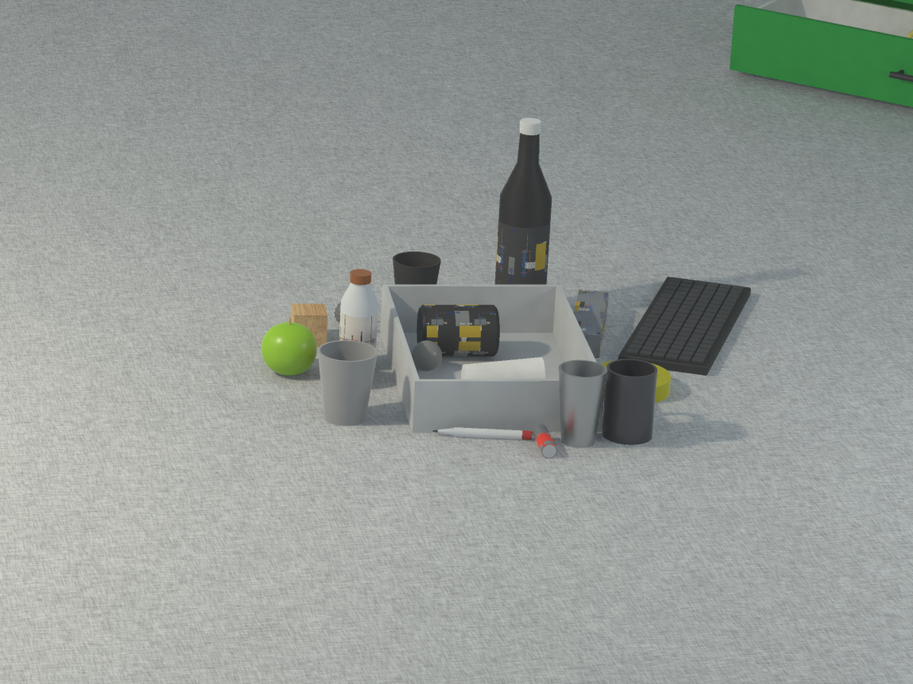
What's the range from the camera to the keyboard near (x=686, y=324) (meters)?

5.22 m

From the camera, how far is the cup near (x=580, y=401) (meters)?

4.77 m

Tell me how far into the scene the marker near (x=487, y=433) sits, measured from the camera. Answer in meters.

4.81 m

How far into the scene is the mug near (x=629, y=401), counting from the camera (meters)?

4.80 m

I'm wondering how far the mug near (x=629, y=401) is from point (x=548, y=355). Answer in meters.

0.34 m

Looking at this photo, what's the depth of point (x=601, y=381) (meters)?

4.77 m

